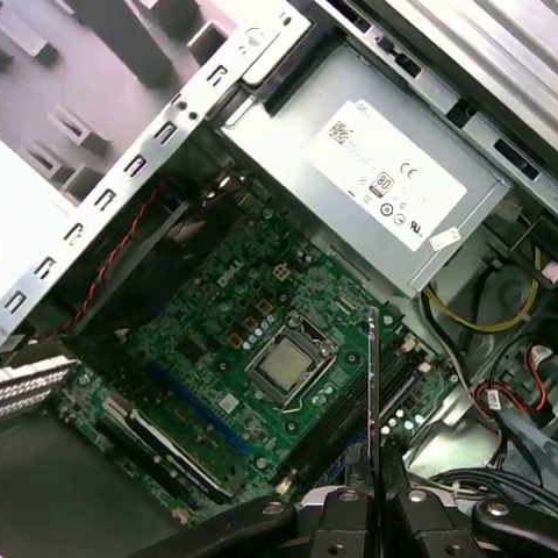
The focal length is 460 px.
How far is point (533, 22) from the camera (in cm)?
39.5
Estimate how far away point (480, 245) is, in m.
0.390
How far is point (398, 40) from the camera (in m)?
0.228
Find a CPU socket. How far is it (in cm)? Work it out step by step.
Location: (298, 355)
Edges: (265, 392), (318, 330)
Size in pixels = sqrt((318 - 265)**2 + (392 - 330)**2) = 82 px
Physical size ~ 6.6 cm
Depth = focal length * physical size / size in pixels = 460 * 6.6 / 82 = 37.0 cm
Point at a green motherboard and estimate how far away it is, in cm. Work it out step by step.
Location: (221, 388)
Edges: (136, 477), (363, 288)
Size in pixels = sqrt((363 - 136)**2 + (477 - 288)**2) = 295 px
Physical size ~ 24.2 cm
Depth = focal length * physical size / size in pixels = 460 * 24.2 / 295 = 37.7 cm
